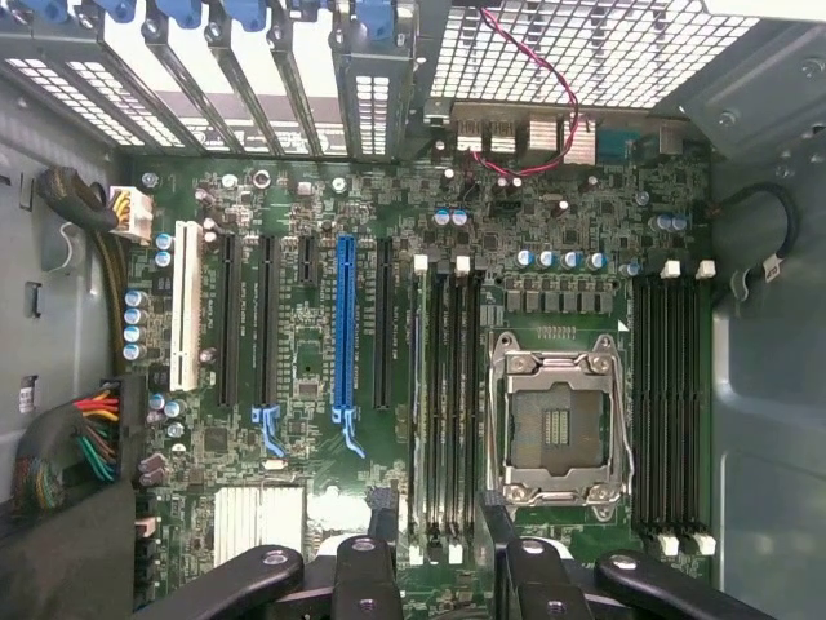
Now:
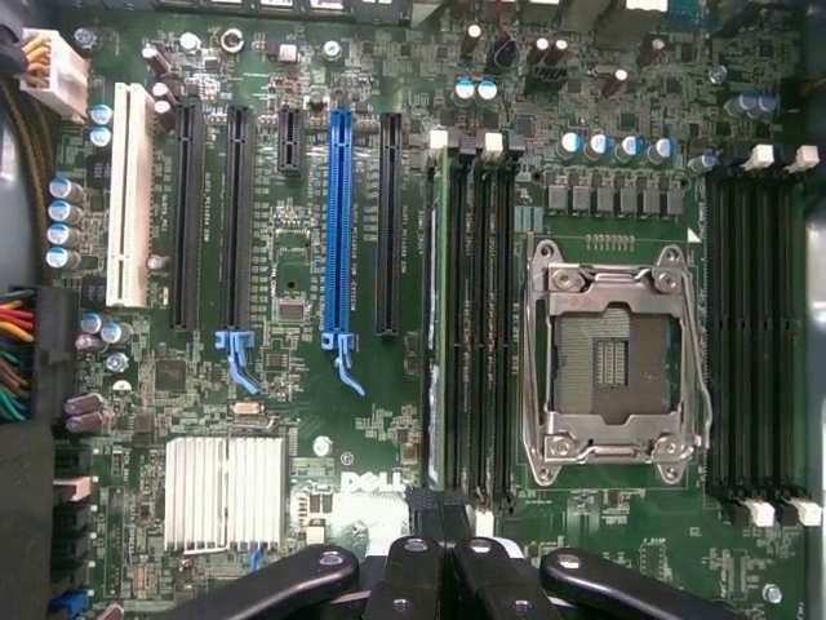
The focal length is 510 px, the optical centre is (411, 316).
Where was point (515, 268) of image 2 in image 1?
[481, 354]
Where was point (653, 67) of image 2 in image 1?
[591, 193]
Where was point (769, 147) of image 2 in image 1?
[677, 263]
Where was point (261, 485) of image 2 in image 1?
[286, 524]
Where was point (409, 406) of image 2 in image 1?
[399, 462]
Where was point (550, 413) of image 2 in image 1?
[507, 468]
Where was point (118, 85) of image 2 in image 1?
[177, 223]
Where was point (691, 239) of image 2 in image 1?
[620, 329]
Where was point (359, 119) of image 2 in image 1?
[360, 239]
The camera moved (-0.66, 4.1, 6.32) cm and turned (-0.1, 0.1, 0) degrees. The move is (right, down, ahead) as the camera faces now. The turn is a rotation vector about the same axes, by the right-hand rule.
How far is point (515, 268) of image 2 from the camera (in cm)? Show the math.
Same point in image 1: (481, 354)
Lens distortion: small
With the camera's turn undone = (481, 354) rotated by (0.1, -0.1, 0) degrees = (480, 353)
Shift in y = 353 - 268 = 85 px
Pixels from centre = 353 - 316 = 37 px
Depth = (focal length * move down - pixels from centre * move ahead) / shift = (510 * 4.1 - 37 * 6.32) / 85 = (2091 - 233.84) / 85 = 1857.16 / 85 = 21.8 cm
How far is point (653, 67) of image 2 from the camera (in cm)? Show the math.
Same point in image 1: (591, 193)
Lens distortion: small
With the camera's turn undone = (591, 193) rotated by (0.1, -0.1, 0) degrees = (590, 192)
Shift in y = 192 - 67 = 125 px
Pixels from centre = 192 - 316 = -124 px
Depth = (focal length * move down - pixels from centre * move ahead) / shift = (510 * 4.1 - (-124) * 6.32) / 125 = (2091 - (-783.68)) / 125 = 2874.68 / 125 = 23.0 cm
